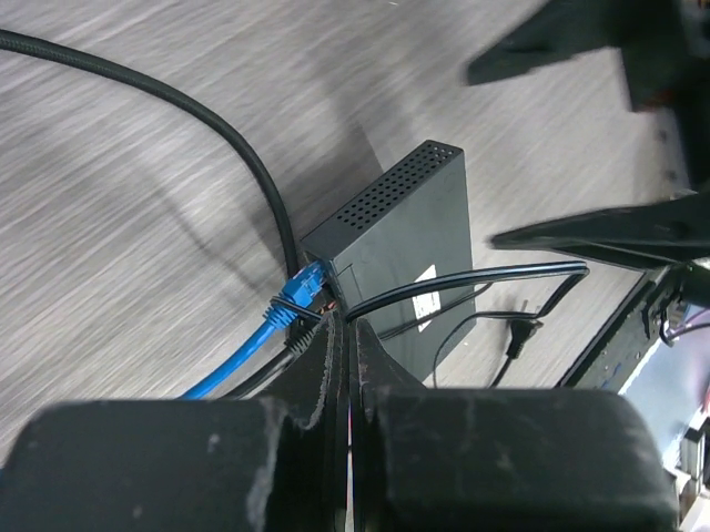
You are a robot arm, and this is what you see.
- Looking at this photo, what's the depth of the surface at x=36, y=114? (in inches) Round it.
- About 7in.
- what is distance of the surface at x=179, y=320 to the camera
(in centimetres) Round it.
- It's roughly 23cm from the lens.
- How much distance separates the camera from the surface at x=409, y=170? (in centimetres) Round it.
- 23cm, roughly.
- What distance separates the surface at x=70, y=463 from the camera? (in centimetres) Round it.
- 3cm from the camera.
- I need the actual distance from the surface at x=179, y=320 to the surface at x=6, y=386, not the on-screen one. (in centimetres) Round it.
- It comes to 8cm.
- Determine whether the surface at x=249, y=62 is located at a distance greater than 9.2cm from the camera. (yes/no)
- Yes
